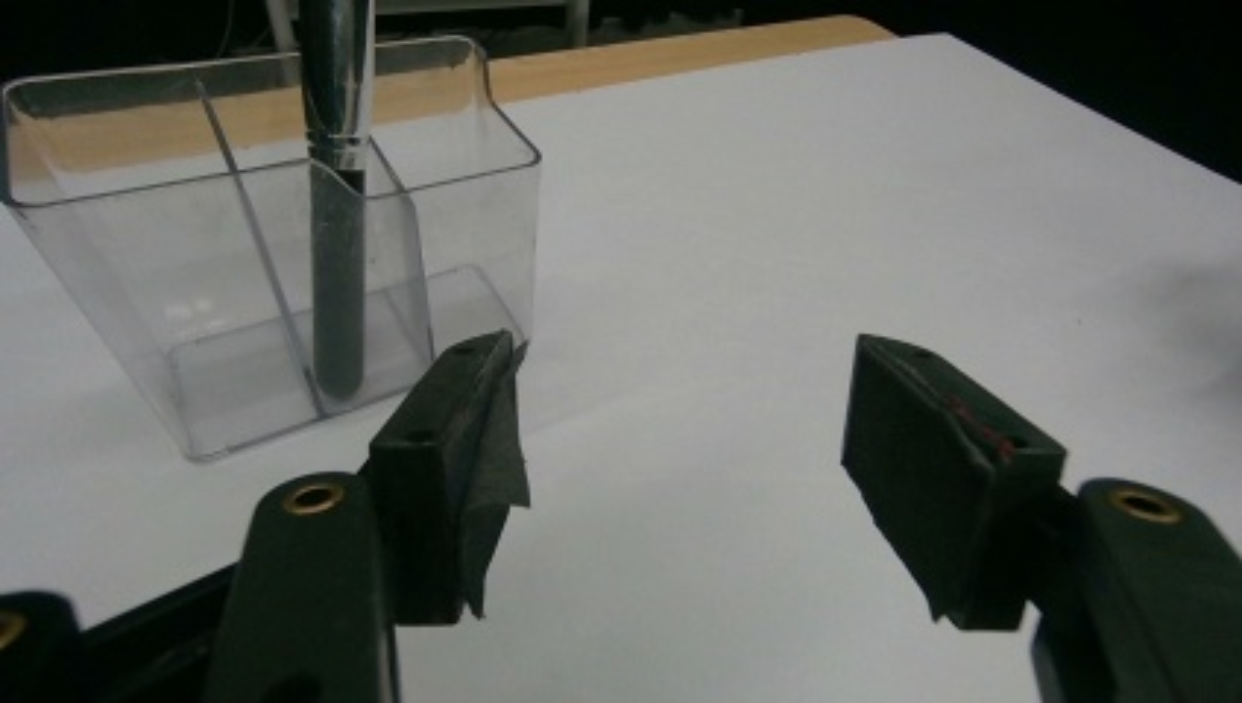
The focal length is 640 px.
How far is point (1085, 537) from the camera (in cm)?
6.3
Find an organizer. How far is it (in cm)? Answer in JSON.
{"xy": [147, 133], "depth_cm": 18.5}
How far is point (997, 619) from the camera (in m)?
0.074
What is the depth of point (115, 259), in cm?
14.8
